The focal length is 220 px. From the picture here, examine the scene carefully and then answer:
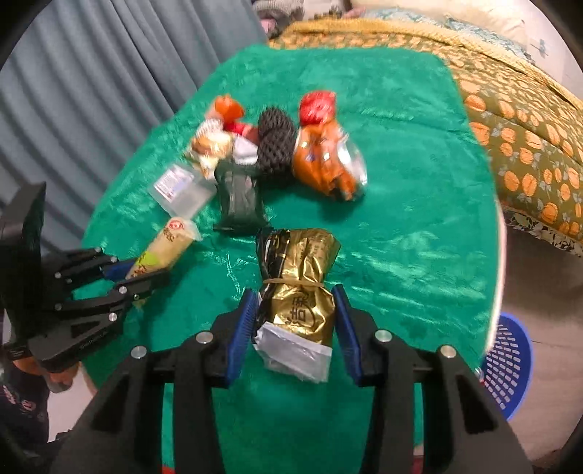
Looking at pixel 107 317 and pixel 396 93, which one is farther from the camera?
pixel 396 93

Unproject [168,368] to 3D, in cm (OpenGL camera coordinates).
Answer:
(-4.4, -4.5, -6.1)

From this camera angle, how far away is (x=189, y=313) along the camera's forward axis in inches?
6.94

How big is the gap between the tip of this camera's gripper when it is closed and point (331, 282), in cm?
4.4

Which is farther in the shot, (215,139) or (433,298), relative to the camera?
(215,139)

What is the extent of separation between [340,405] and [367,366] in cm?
8.4

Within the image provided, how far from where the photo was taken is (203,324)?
168 mm

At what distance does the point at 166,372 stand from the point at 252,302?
0.054 m

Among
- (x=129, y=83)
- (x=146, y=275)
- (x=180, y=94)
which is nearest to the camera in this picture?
(x=146, y=275)

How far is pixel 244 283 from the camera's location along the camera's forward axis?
0.179m

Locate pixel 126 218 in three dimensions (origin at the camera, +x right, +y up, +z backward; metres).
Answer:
(-0.262, 0.036, -0.286)

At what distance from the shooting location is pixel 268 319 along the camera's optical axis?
0.103m

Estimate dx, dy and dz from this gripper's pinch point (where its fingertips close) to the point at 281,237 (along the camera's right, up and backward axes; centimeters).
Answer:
(-0.7, 3.9, -0.2)

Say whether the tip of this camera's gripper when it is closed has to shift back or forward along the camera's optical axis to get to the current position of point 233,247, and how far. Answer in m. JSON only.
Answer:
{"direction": "forward", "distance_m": 0.070}

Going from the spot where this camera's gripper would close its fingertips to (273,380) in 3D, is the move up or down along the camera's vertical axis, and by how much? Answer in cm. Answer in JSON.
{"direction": "down", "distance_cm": 6.1}

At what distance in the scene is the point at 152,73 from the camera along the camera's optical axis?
857 mm

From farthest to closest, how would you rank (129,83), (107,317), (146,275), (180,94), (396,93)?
1. (180,94)
2. (129,83)
3. (396,93)
4. (146,275)
5. (107,317)

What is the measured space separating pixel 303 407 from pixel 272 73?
0.609 metres

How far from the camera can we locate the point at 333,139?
0.183m

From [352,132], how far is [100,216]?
47.7cm

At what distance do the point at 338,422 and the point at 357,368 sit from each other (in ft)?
0.294

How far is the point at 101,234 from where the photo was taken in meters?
0.296

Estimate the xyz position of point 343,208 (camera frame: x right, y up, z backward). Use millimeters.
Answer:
(47, 29, -195)

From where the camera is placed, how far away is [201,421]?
0.039 metres

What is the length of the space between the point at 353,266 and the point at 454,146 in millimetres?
206

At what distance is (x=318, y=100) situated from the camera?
254 millimetres

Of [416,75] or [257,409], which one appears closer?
[257,409]
